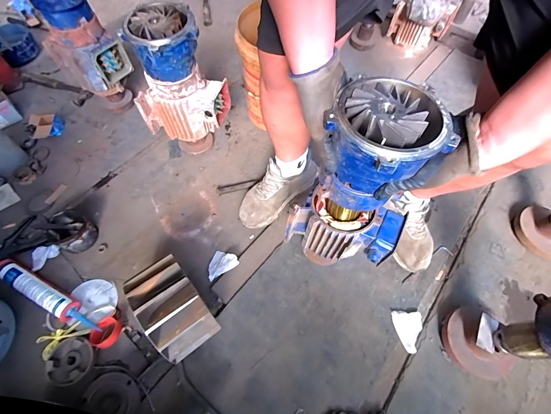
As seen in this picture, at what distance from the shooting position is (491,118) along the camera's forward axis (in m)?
0.37

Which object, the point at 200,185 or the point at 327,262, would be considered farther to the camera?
the point at 200,185

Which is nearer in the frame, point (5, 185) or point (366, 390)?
point (366, 390)

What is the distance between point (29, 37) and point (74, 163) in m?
0.83

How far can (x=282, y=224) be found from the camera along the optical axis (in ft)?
2.98

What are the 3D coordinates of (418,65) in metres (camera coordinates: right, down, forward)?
(0.664, -0.657, 1.359)

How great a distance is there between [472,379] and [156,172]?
1087mm

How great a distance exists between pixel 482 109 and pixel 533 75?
14.3 cm

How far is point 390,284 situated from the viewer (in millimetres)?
824

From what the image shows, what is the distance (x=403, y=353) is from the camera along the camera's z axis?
29.11 inches

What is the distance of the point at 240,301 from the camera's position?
0.78 meters

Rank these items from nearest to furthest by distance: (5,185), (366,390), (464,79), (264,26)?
1. (264,26)
2. (366,390)
3. (5,185)
4. (464,79)

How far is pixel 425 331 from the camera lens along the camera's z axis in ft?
2.51

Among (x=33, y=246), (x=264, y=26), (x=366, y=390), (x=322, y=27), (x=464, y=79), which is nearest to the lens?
(x=322, y=27)

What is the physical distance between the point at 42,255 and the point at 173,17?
0.75m

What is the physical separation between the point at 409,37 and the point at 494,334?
1324 millimetres

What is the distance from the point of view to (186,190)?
97.6cm

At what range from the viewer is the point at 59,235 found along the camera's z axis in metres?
0.85

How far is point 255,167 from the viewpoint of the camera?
1.02 m

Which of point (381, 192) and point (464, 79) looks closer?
point (381, 192)

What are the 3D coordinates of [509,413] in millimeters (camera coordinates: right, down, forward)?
(550, 485, 687)

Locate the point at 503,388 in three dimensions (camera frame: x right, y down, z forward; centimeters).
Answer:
(55.6, 44.2, 71.1)

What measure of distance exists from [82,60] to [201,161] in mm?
489
